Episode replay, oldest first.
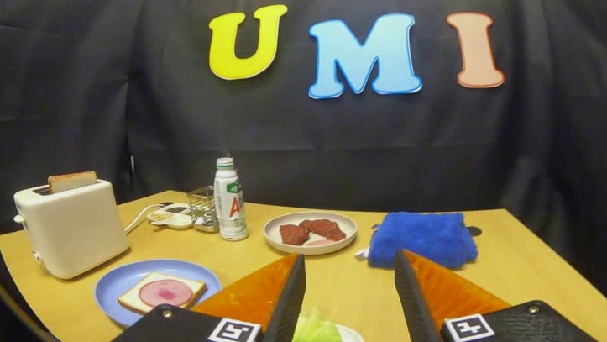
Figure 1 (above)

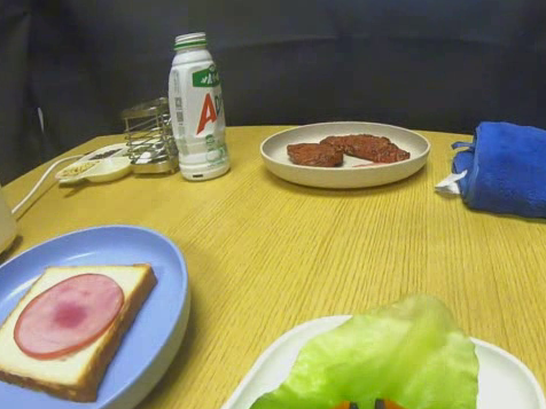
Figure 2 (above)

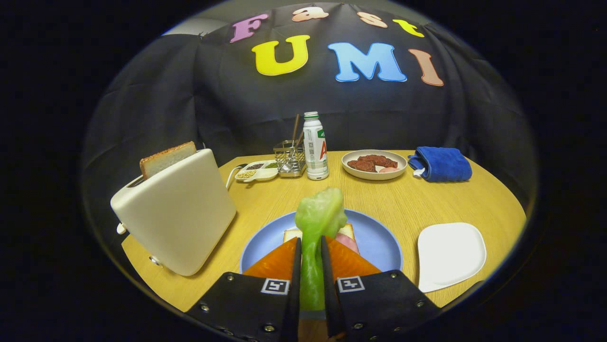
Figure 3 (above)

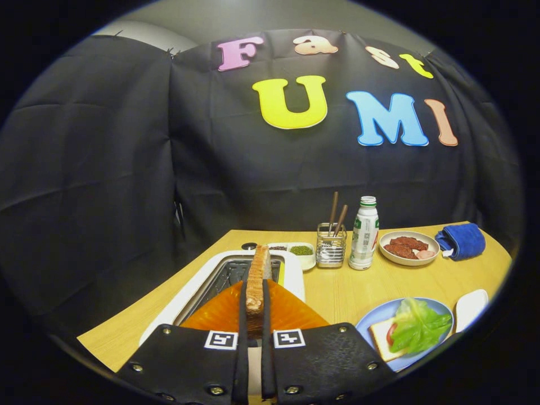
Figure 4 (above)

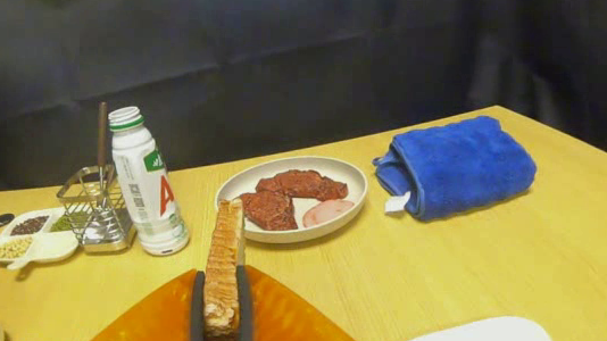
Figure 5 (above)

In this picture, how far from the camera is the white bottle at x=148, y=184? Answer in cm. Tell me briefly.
About 39.0 cm from the camera.
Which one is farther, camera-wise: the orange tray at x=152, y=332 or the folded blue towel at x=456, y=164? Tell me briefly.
The folded blue towel is the more distant one.
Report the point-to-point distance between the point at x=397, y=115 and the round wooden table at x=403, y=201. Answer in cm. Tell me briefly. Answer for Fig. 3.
It's about 55.4 cm.
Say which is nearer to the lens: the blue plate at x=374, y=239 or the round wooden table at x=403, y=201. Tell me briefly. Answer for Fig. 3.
The blue plate is closer.
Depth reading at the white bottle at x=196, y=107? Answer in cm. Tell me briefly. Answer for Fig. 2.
That's 42.9 cm.
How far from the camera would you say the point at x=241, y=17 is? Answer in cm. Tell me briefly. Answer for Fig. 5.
It's about 65.2 cm away.
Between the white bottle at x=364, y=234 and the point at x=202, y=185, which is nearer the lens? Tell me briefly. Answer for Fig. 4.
That's the white bottle at x=364, y=234.
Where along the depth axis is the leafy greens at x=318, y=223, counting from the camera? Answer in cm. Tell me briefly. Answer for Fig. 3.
It's about 15.4 cm away.
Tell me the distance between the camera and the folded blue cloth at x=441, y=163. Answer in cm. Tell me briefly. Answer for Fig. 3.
Estimated at 31.1 cm.
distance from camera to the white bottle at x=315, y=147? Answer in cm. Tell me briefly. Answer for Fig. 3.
40.1 cm, roughly.
